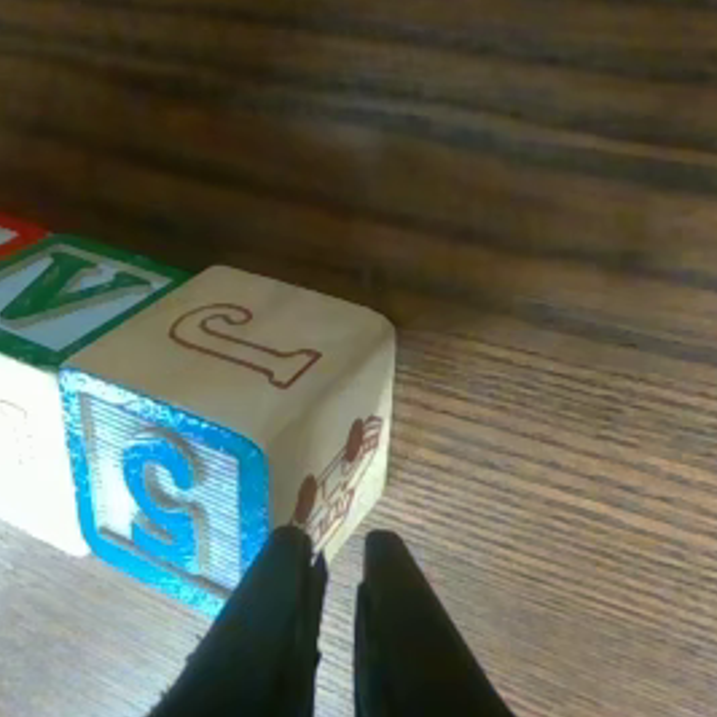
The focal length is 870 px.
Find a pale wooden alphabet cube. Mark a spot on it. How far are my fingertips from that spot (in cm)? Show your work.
Where the fingertips would meet: pixel (328, 572), depth ≈ 9.5 cm
Pale wooden alphabet cube: pixel (226, 393), depth ≈ 9.6 cm
Ahead = object depth - fingertip depth = 9.6 - 9.5 = 0.1 cm
Right of the fingertips ≈ -1.1 cm
Down from the fingertips ≈ -1.9 cm
Total distance = √(ahead² + right² + down²) = √(0.1² + (-1.1)² + (-1.9)²) = 2.2 cm
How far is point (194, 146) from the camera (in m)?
0.119
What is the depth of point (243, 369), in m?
0.100
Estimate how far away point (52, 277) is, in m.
0.122
